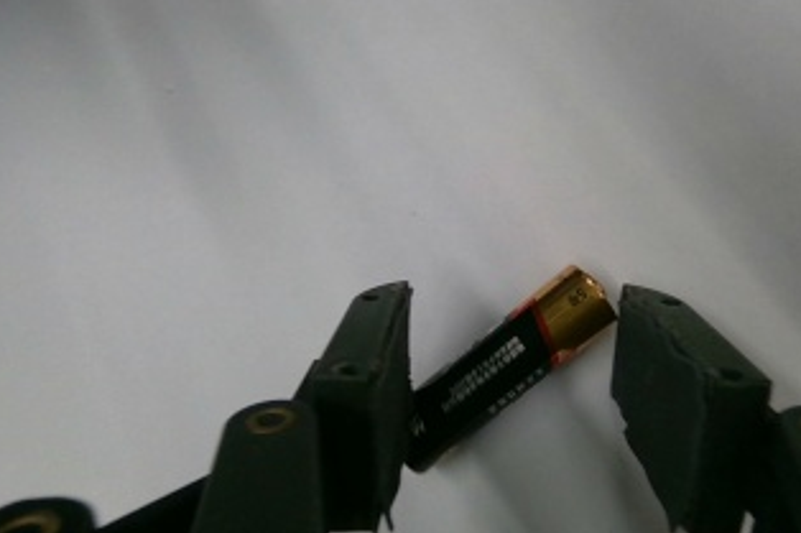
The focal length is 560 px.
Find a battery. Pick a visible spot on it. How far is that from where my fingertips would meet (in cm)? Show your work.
Where the fingertips would meet: pixel (502, 318), depth ~ 11.2 cm
Battery: pixel (552, 327), depth ~ 10.1 cm
Ahead = object depth - fingertip depth = 10.1 - 11.2 = -1.1 cm
Right of the fingertips ~ 0.8 cm
Down from the fingertips ~ 0.1 cm
Straight-line distance = sqrt(ahead**2 + right**2 + down**2) = sqrt((-1.1)**2 + 0.8**2 + 0.1**2) = 1.4 cm
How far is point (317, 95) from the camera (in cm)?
14.5
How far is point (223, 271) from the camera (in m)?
0.138
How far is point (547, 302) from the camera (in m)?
0.102
